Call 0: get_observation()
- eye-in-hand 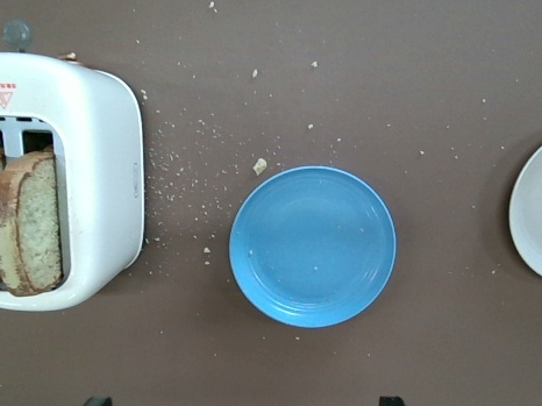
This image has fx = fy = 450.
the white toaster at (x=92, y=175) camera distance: 38.9 centimeters
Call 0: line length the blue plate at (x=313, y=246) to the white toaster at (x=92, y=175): 27.4 centimeters
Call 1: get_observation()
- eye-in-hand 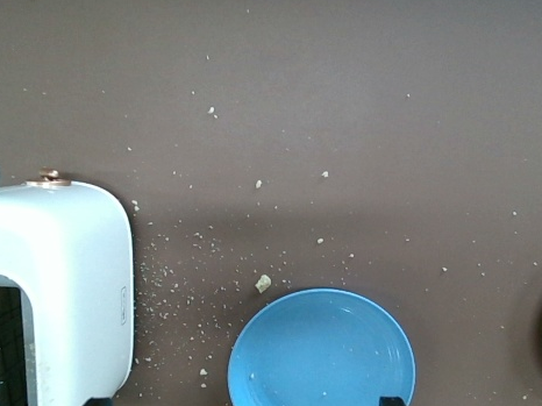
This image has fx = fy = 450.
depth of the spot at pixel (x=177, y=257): 47.5 centimeters
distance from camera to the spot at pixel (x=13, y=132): 46.1 centimeters
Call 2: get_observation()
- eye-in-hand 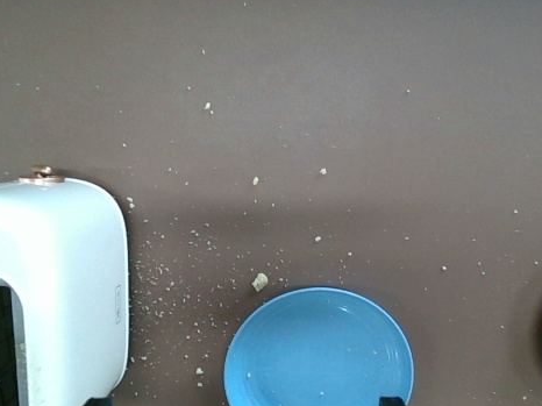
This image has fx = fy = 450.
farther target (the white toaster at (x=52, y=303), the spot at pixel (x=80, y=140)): The spot at pixel (x=80, y=140)
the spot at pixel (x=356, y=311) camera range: 46.1 centimeters
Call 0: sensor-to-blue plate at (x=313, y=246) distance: 55.3 centimeters
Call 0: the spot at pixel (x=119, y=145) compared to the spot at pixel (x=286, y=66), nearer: The spot at pixel (x=119, y=145)
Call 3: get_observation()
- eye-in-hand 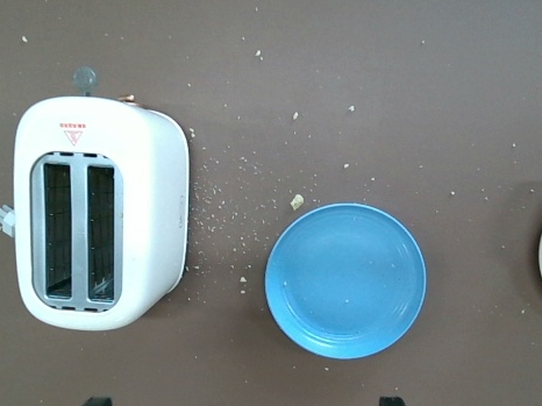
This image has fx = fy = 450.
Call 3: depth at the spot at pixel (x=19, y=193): 41.6 centimeters
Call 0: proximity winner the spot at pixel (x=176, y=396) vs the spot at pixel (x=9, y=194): The spot at pixel (x=9, y=194)
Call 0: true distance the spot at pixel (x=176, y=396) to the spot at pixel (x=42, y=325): 19.6 centimeters
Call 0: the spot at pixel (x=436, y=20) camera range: 51.9 centimeters
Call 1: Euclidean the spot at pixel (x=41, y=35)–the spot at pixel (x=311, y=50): 26.3 centimeters
